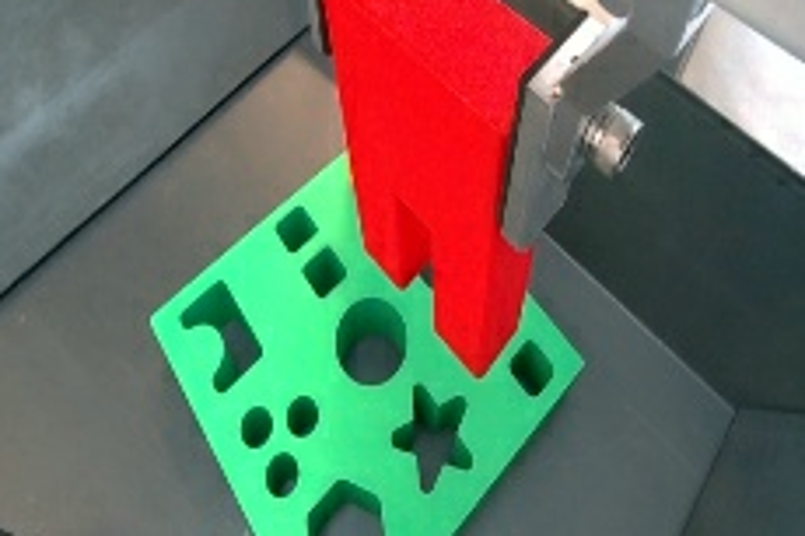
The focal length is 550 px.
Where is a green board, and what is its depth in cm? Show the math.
Position in the image: (348, 436)
Edges: (182, 289), (467, 511)
Apparent span = sqrt((467 - 182)**2 + (511 - 289)**2) = 361 px
True span ~ 24.1 cm
Distance from the camera = focal length * true span / apparent span = 550 * 24.1 / 361 = 36.7 cm
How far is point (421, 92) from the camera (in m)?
0.132
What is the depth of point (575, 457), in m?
0.417
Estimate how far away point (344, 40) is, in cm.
15.0
